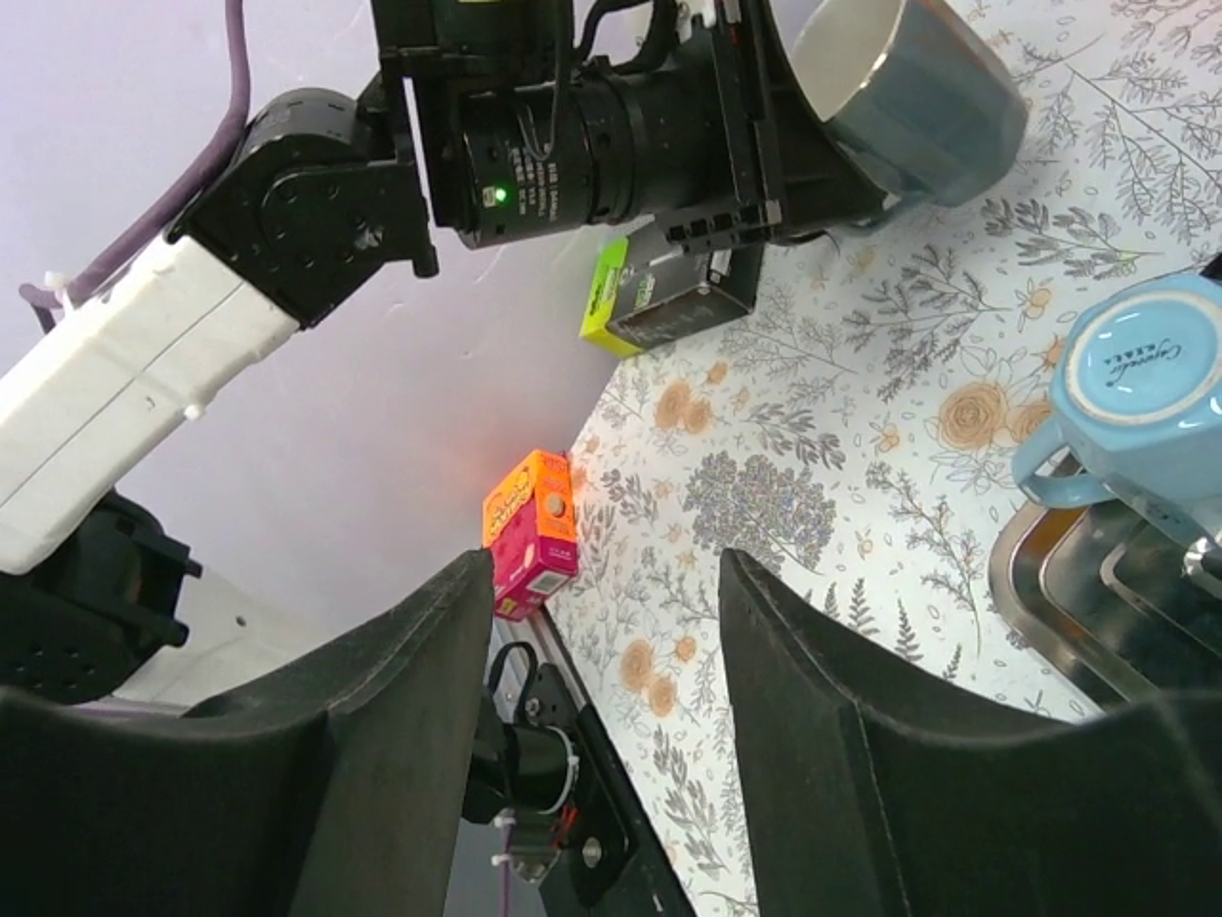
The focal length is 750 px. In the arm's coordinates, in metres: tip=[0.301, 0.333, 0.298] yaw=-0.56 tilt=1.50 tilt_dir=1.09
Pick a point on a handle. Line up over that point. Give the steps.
Handle: at (1075, 491)
Going straight down, the gripper lands at: (1178, 759)
Error right in the image ≈ 0.012 m (measured in the arm's xy plane; from this camera angle, the point appears left of the landing spot)
Error up in the image ≈ 0.105 m
Image right, in the arm's axes = (cos(yaw), sin(yaw)) = (cos(-0.56), sin(-0.56)) = (0.847, -0.531)
Image up, in the arm's axes = (-sin(yaw), cos(yaw)) = (0.531, 0.847)
Move = error right × image right + error up × image up = 0.012 × (0.847, -0.531) + 0.105 × (0.531, 0.847) = (0.066, 0.083) m
New position = tip + move = (0.301, 0.333) + (0.066, 0.083) = (0.367, 0.416) m
Length of the move = √(0.066² + 0.083²) = 0.106 m
Lined up already (within 0.02 m)? 0.106 ≥ 0.02, so no
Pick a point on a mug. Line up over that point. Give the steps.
Mug: at (1135, 396)
Going straight down, the gripper lands at: (1178, 759)
Error right in the image ≈ 0.062 m (measured in the arm's xy plane; from this camera angle, the point appears left of the landing spot)
Error up in the image ≈ 0.086 m
Image right, in the arm's axes = (cos(yaw), sin(yaw)) = (cos(-0.56), sin(-0.56)) = (0.847, -0.531)
Image up, in the arm's axes = (-sin(yaw), cos(yaw)) = (0.531, 0.847)
Move = error right × image right + error up × image up = 0.062 × (0.847, -0.531) + 0.086 × (0.531, 0.847) = (0.098, 0.040) m
New position = tip + move = (0.301, 0.333) + (0.098, 0.040) = (0.399, 0.373) m
Length of the move = √(0.098² + 0.040²) = 0.106 m
Lined up already (within 0.02 m)? 0.106 ≥ 0.02, so no
